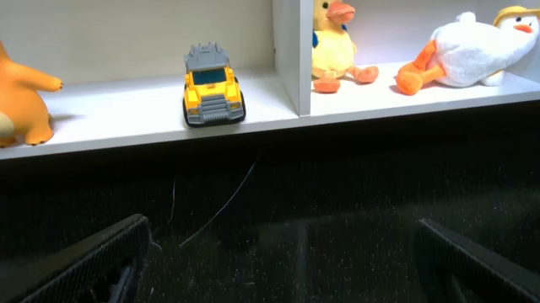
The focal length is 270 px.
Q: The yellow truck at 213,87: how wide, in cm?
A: Approximately 6 cm.
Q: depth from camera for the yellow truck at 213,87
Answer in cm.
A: Approximately 27 cm.
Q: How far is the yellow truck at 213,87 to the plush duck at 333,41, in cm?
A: Approximately 17 cm.
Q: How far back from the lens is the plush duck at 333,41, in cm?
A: Approximately 34 cm.
